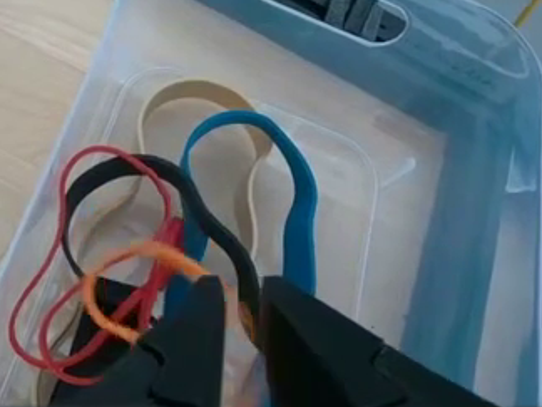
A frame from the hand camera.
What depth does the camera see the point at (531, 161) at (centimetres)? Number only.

25.4

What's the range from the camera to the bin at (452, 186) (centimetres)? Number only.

26.0

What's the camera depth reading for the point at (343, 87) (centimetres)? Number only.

26.2

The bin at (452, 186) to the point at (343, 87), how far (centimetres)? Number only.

6.7

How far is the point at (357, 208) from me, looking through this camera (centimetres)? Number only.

24.1

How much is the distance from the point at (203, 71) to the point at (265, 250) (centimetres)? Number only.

8.3

